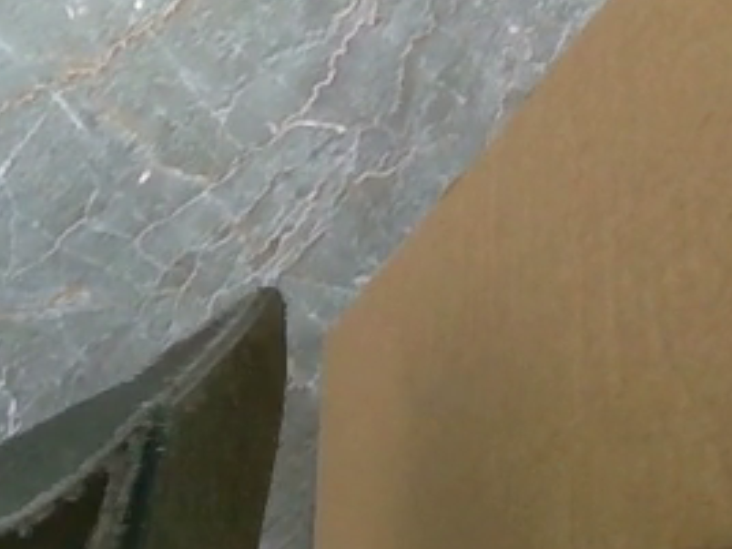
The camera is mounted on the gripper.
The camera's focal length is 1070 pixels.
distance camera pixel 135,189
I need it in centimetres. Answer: Estimated at 22.0 centimeters.
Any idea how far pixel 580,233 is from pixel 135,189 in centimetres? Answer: Just about 12.8 centimeters.
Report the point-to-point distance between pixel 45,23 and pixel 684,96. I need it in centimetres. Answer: Around 16.7 centimeters, point to point.
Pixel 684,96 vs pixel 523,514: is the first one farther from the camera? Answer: no
